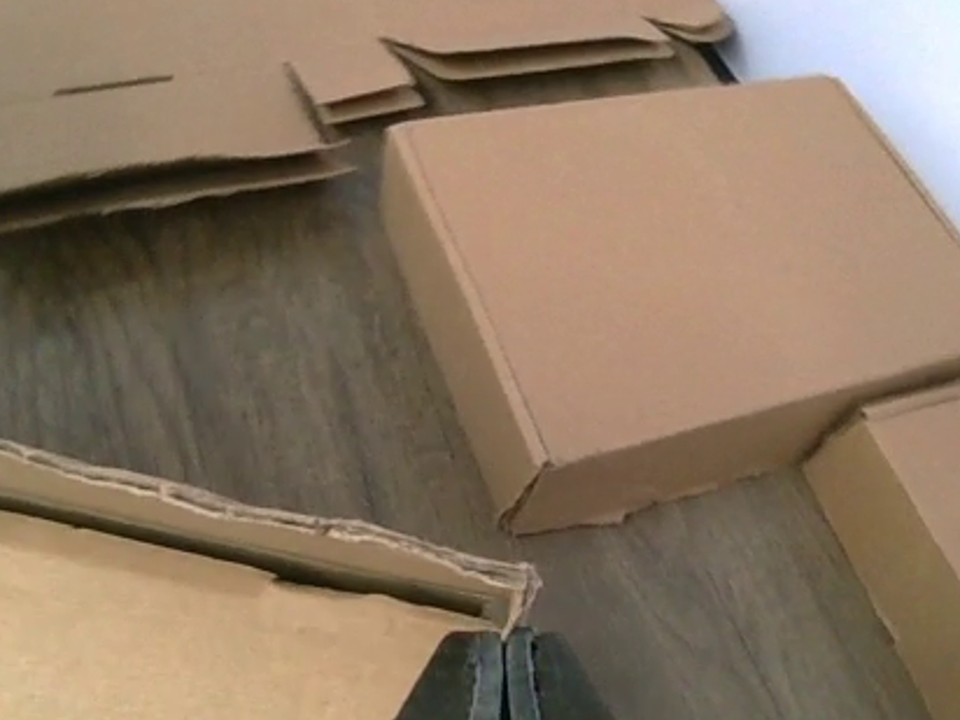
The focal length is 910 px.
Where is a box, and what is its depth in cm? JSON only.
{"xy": [22, 707], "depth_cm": 20.3}
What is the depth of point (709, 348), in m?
0.383
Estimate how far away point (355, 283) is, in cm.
44.2
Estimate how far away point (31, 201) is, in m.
0.388
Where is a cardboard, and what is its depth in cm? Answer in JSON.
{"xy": [665, 285], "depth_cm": 39.7}
